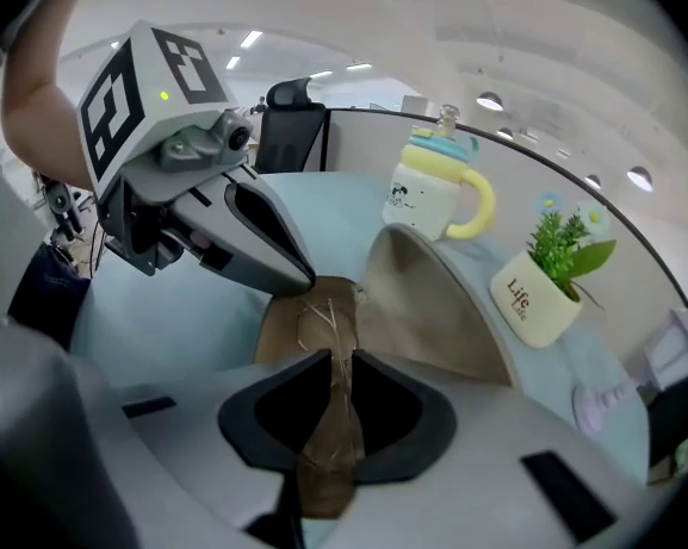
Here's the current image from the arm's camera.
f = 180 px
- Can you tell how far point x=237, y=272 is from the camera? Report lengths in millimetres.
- 101 millimetres
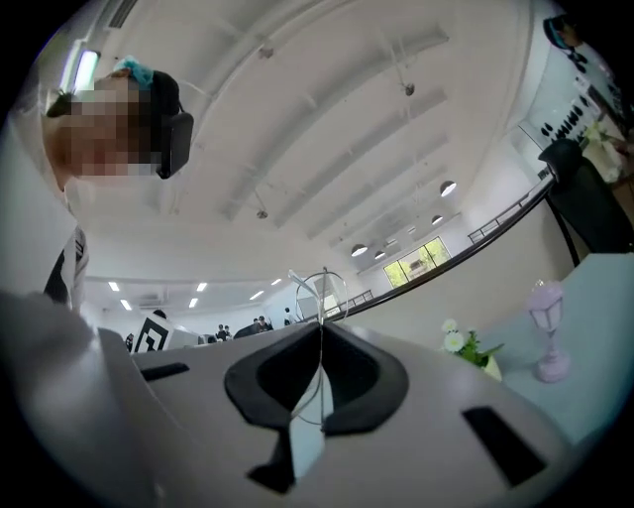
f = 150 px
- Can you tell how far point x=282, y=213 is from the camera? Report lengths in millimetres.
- 3747 millimetres
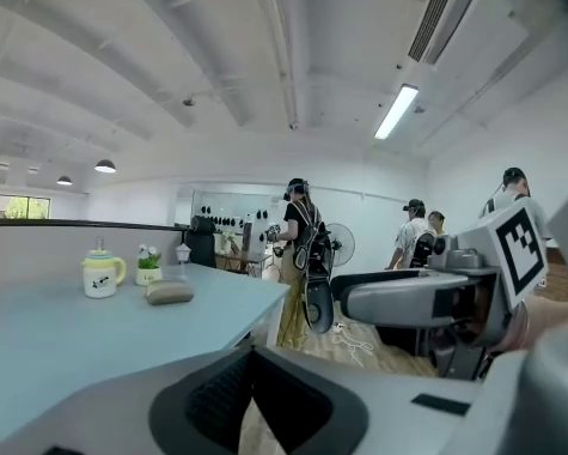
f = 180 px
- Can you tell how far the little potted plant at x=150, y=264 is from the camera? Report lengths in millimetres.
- 619 millimetres
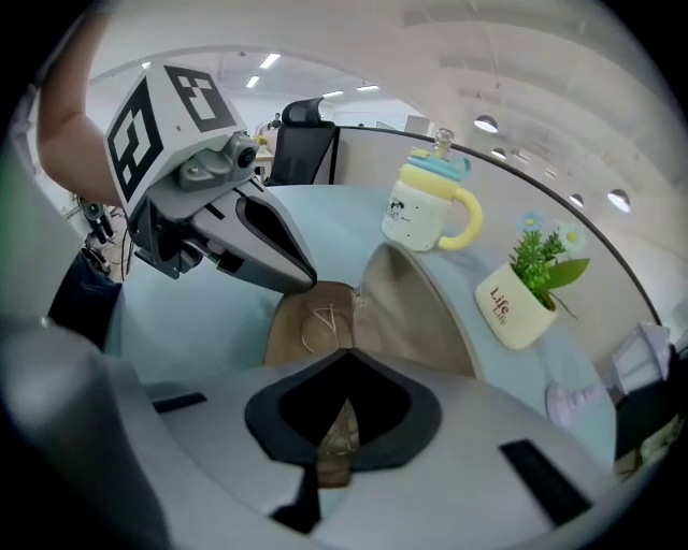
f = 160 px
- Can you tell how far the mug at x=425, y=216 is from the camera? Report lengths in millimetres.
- 242 millimetres
